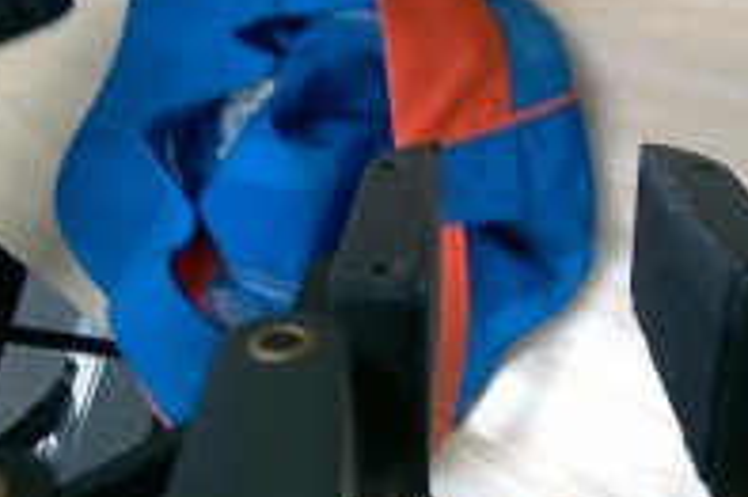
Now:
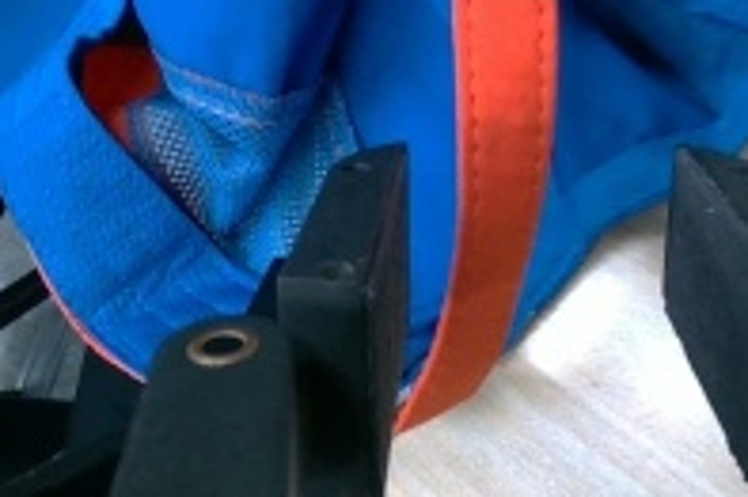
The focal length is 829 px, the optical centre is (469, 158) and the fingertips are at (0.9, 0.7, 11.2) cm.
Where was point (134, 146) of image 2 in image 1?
[211, 315]
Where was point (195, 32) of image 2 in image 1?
[253, 246]
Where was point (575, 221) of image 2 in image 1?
[488, 342]
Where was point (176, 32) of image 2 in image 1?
[240, 246]
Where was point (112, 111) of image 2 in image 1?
[195, 295]
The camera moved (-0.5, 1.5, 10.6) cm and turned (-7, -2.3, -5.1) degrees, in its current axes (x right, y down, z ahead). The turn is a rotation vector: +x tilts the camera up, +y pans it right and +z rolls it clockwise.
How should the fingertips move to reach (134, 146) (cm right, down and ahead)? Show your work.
Match in image 1: (211, 315)
Lens distortion: small
With the camera's turn undone = (211, 315) rotated by (7, 2.3, 5.1) degrees = (242, 190)
Shift in x = 242 - 134 = 108 px
Pixels from centre = 242 - 469 = -227 px
Depth = (focal length * move right - pixels from centre * move ahead) / shift = (829 * (-0.5) - (-227) * 10.6) / 108 = (-414.5 - (-2406.2)) / 108 = 1991.7 / 108 = 18.4 cm
Right of the camera = (x - centre x) * depth / focal length = (134 - 469) * 18.4 / 829 = -7.4 cm
Down from the camera = (y - centre y) * depth / focal length = (146 - 158) * 18.4 / 829 = -0.3 cm
Offset = (right, down, depth) - fingertips = (-7.4, -0.3, 18.4) - (0.9, 0.7, 11.2) = (-8.3, -1.0, 7.2) cm
Would closing now pinch that exact spot? no
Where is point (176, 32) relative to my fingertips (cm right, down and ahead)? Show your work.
Match in image 1: (240, 246)
Lens distortion: small
With the camera's turn undone = (240, 246) rotated by (7, 2.3, 5.1) degrees = (274, 125)
Shift in x = 274 - 176 = 98 px
Pixels from centre = 274 - 469 = -195 px
Depth = (focal length * move right - pixels from centre * move ahead) / shift = (829 * (-0.5) - (-195) * 10.6) / 98 = (-414.5 - (-2067)) / 98 = 1652.5 / 98 = 16.9 cm
Right of the camera = (x - centre x) * depth / focal length = (176 - 469) * 16.9 / 829 = -6.0 cm
Down from the camera = (y - centre y) * depth / focal length = (32 - 158) * 16.9 / 829 = -2.6 cm
Offset = (right, down, depth) - fingertips = (-6.0, -2.6, 16.9) - (0.9, 0.7, 11.2) = (-6.9, -3.3, 5.7) cm
Would closing now pinch that exact spot? no
